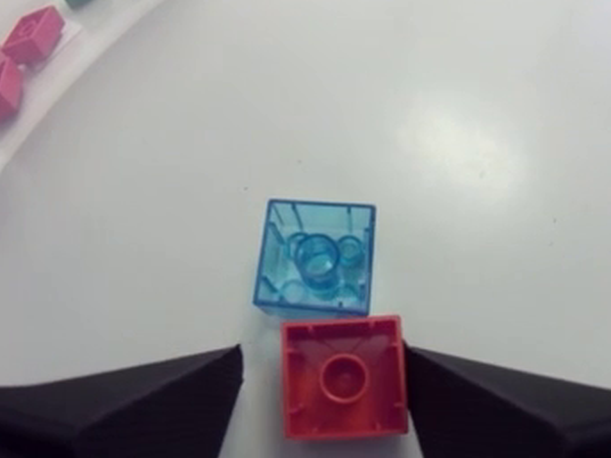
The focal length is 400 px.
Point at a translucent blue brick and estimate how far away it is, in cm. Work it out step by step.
Location: (314, 262)
Opposite edges: (310, 317), (318, 202)
Size in the image = √((318 − 310)² + (317 − 202)²) = 115 px
True size ≈ 3.3 cm
Depth = focal length × true size / size in the image = 400 × 3.3 / 115 = 11.5 cm
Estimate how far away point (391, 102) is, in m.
0.153
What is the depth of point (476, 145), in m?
0.143
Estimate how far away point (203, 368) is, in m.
0.082
